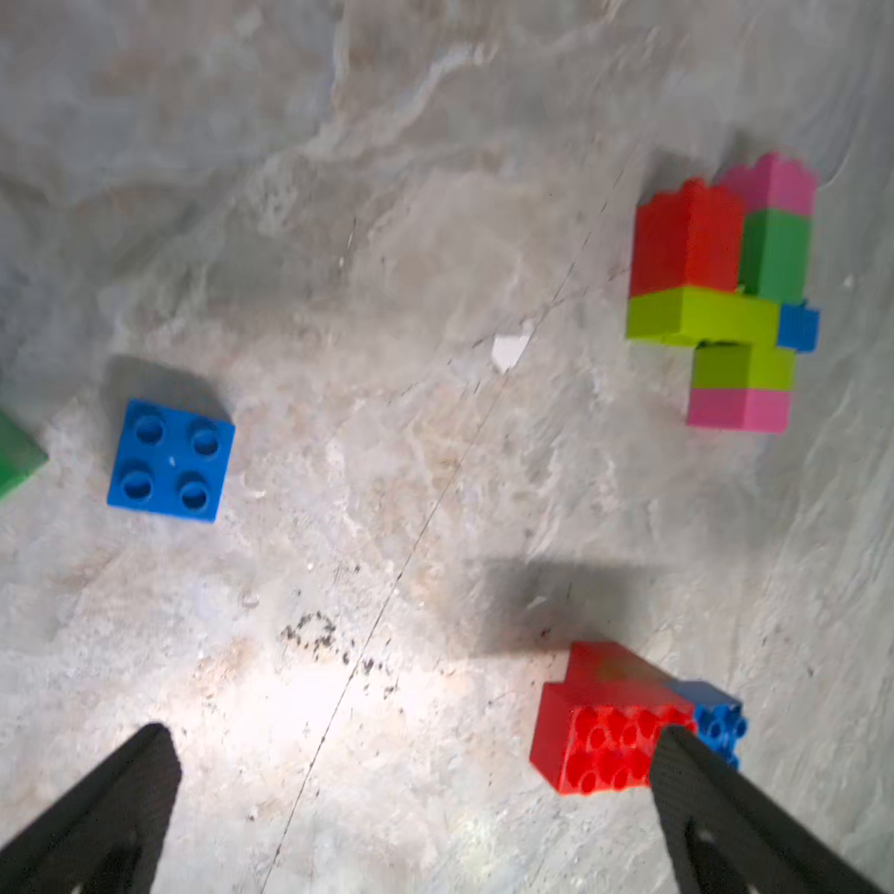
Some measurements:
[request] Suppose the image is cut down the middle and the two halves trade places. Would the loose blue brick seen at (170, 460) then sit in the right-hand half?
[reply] yes
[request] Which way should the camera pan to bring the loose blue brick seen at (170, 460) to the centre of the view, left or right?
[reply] left
